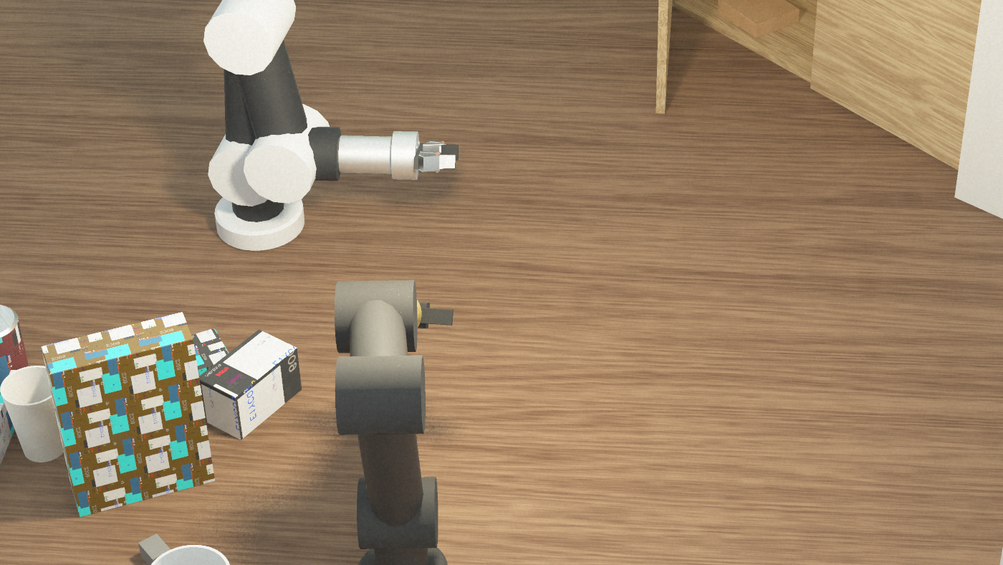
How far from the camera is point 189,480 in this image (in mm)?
2548

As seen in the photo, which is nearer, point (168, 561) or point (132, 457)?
point (168, 561)

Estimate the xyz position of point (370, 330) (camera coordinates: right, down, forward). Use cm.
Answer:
(-14.1, 5.1, 220.2)

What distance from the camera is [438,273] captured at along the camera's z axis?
2.886 meters

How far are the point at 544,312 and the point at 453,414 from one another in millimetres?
240

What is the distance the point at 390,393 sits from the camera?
6.822ft

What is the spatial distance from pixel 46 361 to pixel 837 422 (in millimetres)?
993

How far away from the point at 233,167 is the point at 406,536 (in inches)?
30.01

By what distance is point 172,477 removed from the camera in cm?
253.6

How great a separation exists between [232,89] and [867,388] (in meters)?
0.947

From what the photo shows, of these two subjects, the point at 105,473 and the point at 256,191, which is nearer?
the point at 105,473

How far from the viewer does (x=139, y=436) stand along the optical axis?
8.131ft

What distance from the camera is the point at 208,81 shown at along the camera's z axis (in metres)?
3.298

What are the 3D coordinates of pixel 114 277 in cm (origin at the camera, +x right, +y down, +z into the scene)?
(-54.9, -0.8, 289.9)

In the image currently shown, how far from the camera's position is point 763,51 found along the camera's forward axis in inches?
130.21

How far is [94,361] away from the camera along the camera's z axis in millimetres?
2394

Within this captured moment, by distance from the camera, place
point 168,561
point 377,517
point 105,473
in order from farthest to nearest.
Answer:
point 105,473
point 377,517
point 168,561
